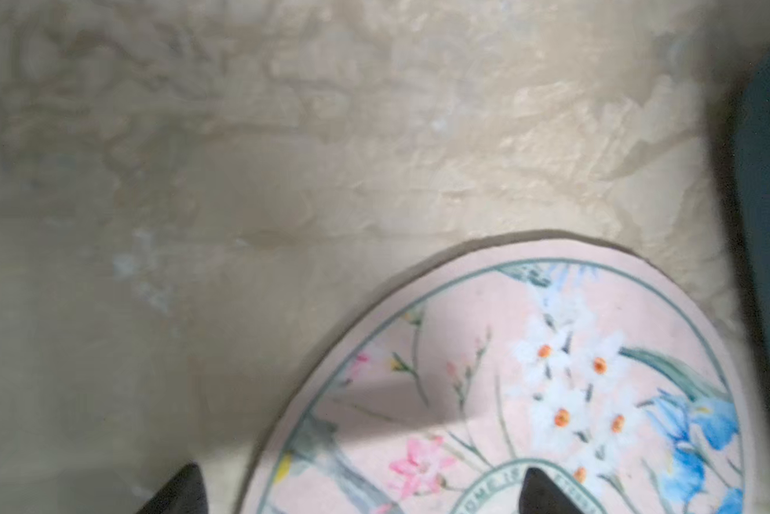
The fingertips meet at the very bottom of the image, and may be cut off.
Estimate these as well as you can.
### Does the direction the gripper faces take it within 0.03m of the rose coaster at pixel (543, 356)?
No

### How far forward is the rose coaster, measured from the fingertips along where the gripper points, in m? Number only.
0.026

